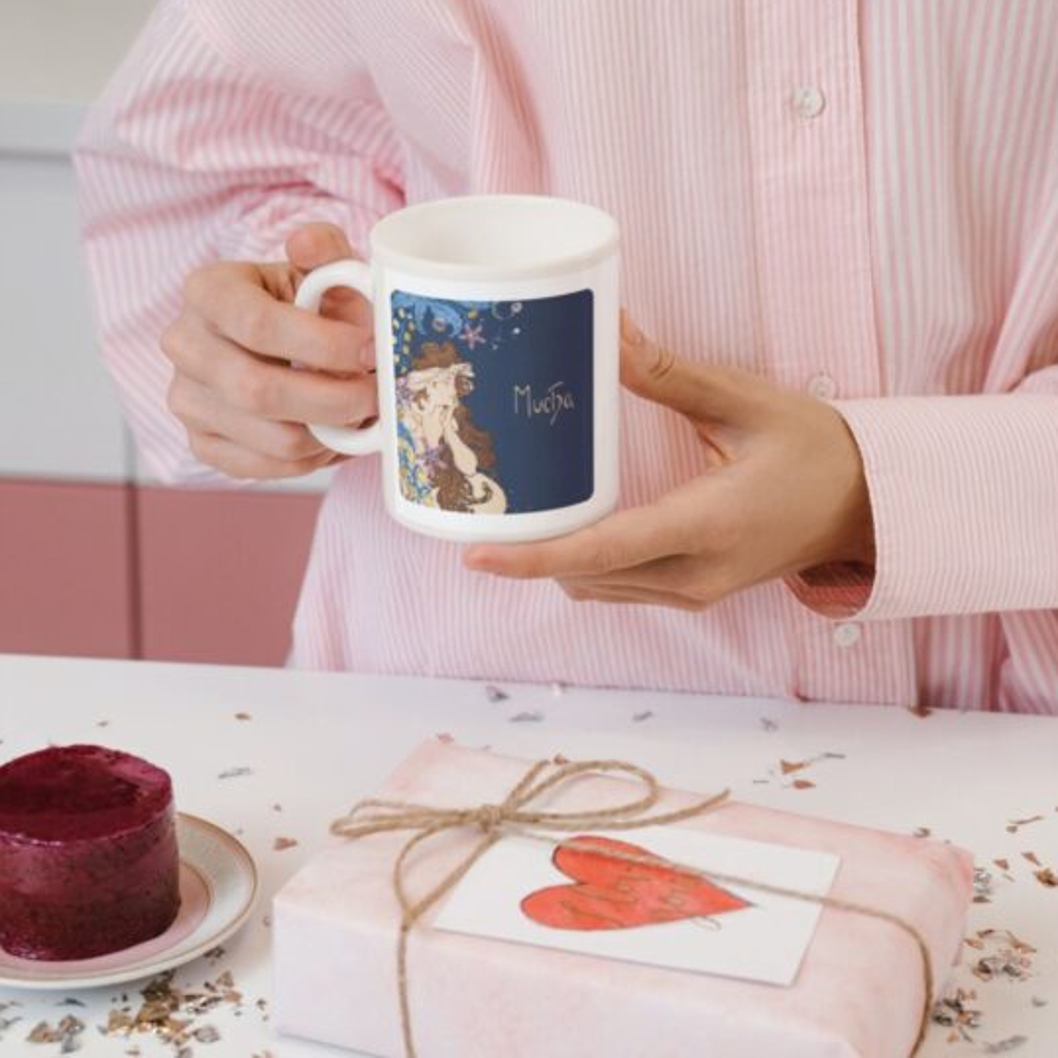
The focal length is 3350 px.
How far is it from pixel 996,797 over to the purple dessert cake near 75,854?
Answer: 34.7 cm
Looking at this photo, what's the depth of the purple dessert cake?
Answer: 107.9 cm
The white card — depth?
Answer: 104.6 cm
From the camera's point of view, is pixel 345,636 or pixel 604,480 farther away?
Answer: Pixel 345,636
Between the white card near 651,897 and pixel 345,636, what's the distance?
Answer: 41.9 cm
